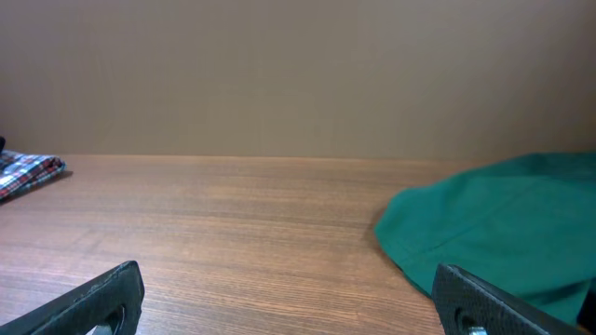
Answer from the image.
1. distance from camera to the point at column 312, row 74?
56.5 centimetres.
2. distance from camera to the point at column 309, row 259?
36.6 centimetres.
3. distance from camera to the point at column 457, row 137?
56.1 centimetres.
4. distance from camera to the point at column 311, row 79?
56.9 centimetres.
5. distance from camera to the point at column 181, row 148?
70.0 centimetres.
